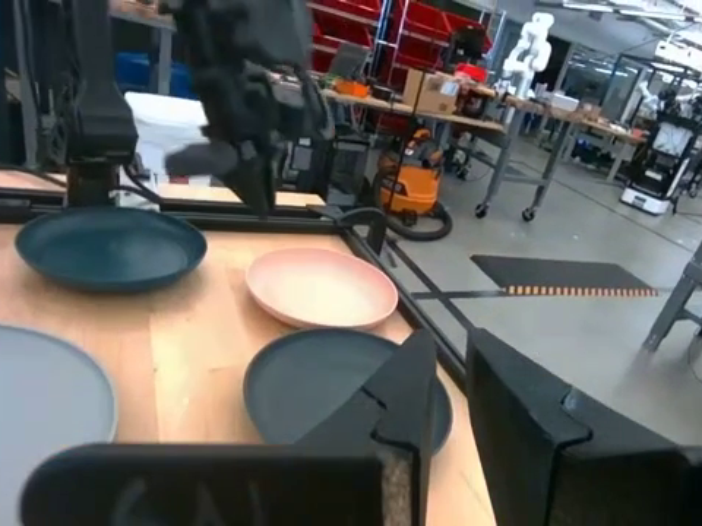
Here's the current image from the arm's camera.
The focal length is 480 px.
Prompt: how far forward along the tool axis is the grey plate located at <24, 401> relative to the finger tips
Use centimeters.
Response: about 20.0 cm

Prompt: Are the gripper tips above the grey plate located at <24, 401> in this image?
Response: yes

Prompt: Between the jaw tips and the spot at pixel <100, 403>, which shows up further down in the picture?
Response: the spot at pixel <100, 403>

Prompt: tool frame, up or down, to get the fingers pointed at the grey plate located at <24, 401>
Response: down

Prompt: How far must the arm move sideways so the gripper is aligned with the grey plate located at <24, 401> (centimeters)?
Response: 29.7 cm left

